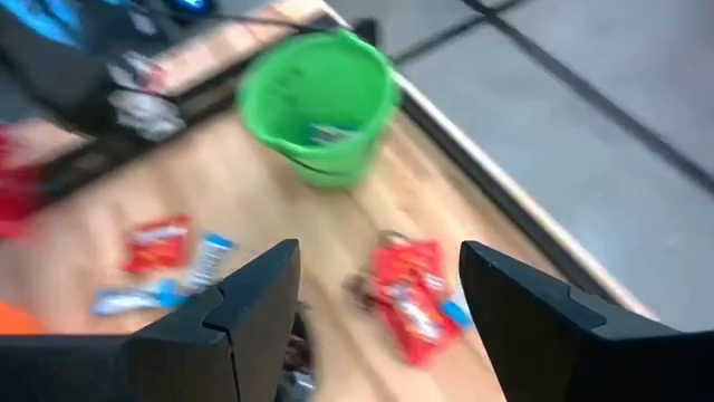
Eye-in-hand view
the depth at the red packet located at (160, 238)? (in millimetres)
about 465 millimetres
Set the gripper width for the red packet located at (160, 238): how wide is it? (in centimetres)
about 7.4 centimetres
